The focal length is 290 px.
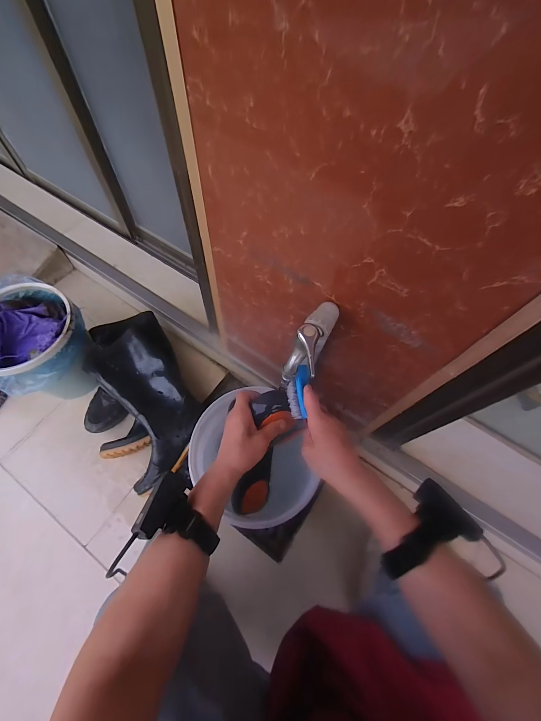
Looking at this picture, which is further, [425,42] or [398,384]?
[398,384]

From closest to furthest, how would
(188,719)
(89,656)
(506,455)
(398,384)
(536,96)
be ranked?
(536,96)
(89,656)
(188,719)
(398,384)
(506,455)

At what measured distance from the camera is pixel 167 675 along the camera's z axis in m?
0.264

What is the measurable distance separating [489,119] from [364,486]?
0.359 metres

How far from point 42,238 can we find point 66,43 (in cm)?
65.7

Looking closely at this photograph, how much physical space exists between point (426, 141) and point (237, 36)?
187mm

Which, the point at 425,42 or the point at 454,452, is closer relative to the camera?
the point at 425,42

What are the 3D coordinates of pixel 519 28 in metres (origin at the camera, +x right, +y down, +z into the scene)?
(0.142, -0.189, 0.164)

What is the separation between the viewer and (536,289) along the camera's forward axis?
259 mm

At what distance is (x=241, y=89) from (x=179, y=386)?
710mm

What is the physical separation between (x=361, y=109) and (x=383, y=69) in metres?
0.028

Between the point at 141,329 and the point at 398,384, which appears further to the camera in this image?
the point at 141,329

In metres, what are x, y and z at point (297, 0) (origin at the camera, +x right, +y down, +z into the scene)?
(0.019, -0.264, 0.212)

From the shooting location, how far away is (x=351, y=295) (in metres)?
0.404

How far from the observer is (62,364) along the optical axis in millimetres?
751

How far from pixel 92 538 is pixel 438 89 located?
1.012 metres

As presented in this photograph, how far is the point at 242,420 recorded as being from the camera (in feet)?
1.421

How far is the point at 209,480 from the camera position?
37.6 centimetres

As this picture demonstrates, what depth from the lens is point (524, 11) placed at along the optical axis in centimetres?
16.0

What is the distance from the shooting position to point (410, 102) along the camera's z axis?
21.7cm

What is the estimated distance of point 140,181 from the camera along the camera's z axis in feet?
2.845

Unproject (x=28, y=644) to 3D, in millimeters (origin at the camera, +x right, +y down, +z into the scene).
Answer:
(-512, 601, 610)

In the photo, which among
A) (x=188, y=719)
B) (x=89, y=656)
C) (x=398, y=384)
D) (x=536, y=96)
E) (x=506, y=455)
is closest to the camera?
(x=536, y=96)
